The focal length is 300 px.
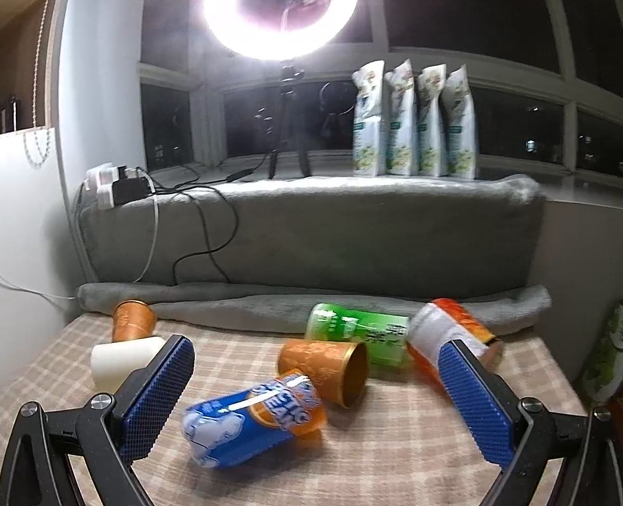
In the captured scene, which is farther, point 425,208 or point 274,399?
point 425,208

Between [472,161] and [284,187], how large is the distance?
0.36 meters

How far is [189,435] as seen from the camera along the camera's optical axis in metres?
0.19

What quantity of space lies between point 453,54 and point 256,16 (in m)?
0.89

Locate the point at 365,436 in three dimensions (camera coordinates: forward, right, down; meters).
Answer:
(0.248, 0.053, 0.179)

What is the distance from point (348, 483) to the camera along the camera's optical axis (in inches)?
7.81

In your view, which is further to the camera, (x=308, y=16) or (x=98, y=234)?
(x=98, y=234)

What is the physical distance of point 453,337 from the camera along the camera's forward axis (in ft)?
0.87

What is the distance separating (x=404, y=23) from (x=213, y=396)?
4.265 ft

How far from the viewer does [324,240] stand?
411 millimetres

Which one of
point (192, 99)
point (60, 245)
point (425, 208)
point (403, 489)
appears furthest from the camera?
point (192, 99)

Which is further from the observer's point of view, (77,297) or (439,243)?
(77,297)

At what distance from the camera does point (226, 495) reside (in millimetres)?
187

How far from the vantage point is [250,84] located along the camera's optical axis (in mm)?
1029

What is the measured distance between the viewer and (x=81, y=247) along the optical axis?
0.49 meters

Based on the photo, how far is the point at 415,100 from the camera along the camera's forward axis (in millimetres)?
463

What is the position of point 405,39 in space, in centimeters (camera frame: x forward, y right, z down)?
(89.4, 36.4, -83.2)

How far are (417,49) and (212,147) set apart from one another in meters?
0.92

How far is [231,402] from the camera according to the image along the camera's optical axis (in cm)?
22.6

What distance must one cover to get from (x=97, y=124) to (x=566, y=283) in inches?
40.88

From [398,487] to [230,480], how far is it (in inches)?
5.84

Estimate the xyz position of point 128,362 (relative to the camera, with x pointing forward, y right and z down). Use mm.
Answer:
(268, -204, 121)

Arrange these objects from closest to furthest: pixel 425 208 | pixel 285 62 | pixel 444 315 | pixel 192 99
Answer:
pixel 444 315 → pixel 425 208 → pixel 285 62 → pixel 192 99
